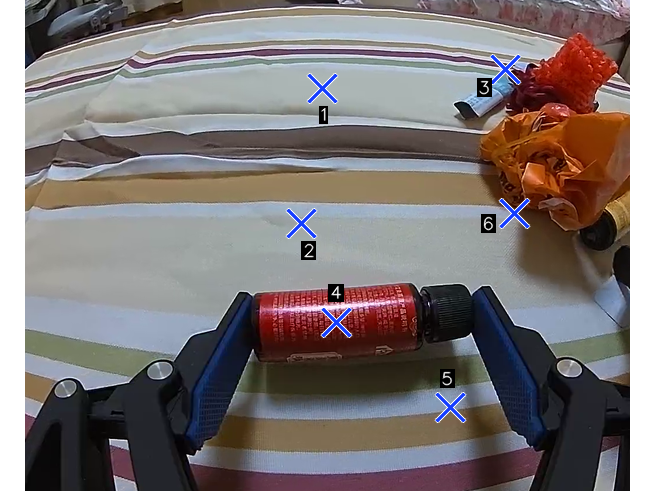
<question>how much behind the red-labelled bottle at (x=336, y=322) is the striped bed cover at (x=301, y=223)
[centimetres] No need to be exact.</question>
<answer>6 cm</answer>
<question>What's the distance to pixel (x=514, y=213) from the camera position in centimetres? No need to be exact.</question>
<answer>16 cm</answer>
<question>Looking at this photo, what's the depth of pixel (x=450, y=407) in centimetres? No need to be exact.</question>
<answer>11 cm</answer>
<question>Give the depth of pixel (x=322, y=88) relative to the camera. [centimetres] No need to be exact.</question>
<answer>23 cm</answer>
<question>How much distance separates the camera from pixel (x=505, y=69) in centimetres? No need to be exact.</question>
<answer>26 cm</answer>
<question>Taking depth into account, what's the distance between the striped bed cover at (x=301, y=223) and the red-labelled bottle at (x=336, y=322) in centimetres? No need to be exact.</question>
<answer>7 cm</answer>
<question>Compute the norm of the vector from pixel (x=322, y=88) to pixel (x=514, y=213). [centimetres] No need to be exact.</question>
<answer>15 cm</answer>
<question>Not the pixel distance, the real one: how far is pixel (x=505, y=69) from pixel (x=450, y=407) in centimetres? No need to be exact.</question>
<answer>29 cm</answer>
